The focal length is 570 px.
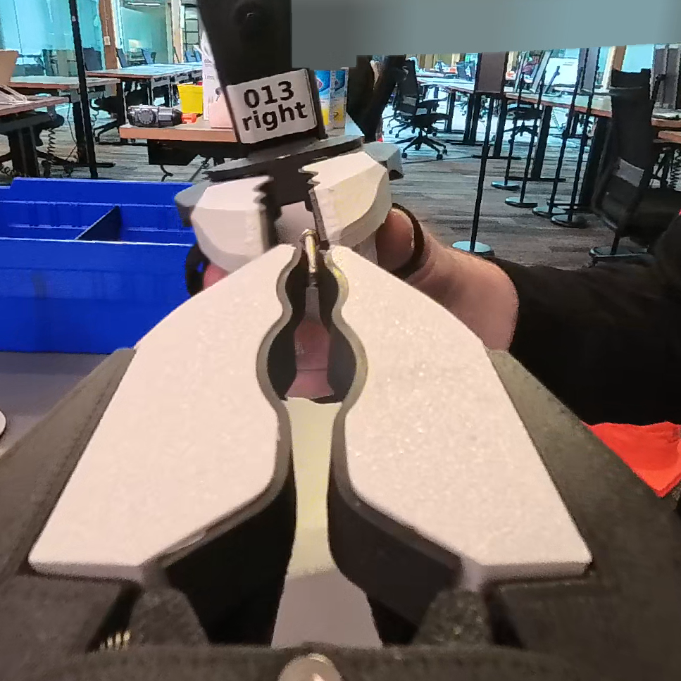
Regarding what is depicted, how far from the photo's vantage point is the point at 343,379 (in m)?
0.103

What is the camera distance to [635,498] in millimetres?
74

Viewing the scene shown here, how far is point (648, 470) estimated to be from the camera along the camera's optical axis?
5.147ft

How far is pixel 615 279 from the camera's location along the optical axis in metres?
0.383

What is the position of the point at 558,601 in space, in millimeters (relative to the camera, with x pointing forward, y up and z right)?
(63, -27, 23)

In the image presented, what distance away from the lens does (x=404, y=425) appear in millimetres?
82

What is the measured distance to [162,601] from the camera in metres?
0.061

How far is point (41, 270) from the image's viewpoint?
1.363 ft

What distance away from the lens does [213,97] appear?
5.764ft

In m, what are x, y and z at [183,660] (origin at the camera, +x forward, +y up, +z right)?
(0.053, -0.029, -0.014)

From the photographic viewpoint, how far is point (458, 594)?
0.064 metres
